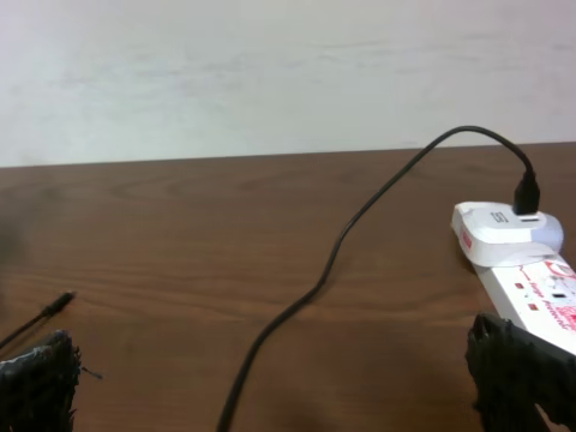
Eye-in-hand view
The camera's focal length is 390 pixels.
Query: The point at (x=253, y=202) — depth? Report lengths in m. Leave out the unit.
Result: 0.492
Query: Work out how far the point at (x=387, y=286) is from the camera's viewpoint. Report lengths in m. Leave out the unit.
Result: 0.348
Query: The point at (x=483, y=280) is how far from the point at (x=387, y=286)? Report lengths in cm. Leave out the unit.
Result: 7.9
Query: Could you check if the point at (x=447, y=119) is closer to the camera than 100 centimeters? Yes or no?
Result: yes
